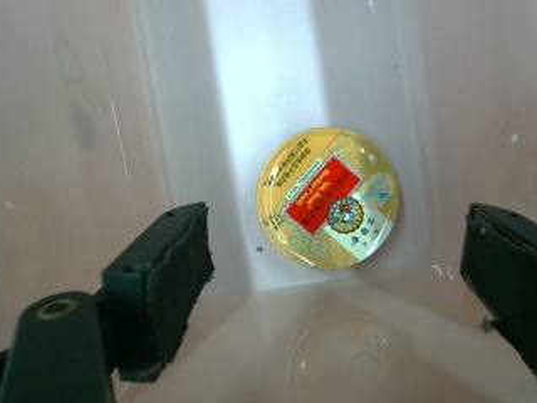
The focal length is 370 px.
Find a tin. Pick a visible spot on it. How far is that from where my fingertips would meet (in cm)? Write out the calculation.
Where the fingertips would meet: at (331, 222), depth ≈ 11.2 cm
Tin: at (329, 197), depth ≈ 17.7 cm
Forward = object depth − fingertip depth = 17.7 − 11.2 = 6.5 cm
Right of the fingertips ≈ 0.4 cm
Down from the fingertips ≈ -0.8 cm
Total distance = √(forward² + right² + down²) = √(6.5² + 0.4² + (-0.8)²) = 6.6 cm
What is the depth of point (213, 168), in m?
0.199
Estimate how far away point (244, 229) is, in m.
0.202
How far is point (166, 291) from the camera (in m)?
0.074
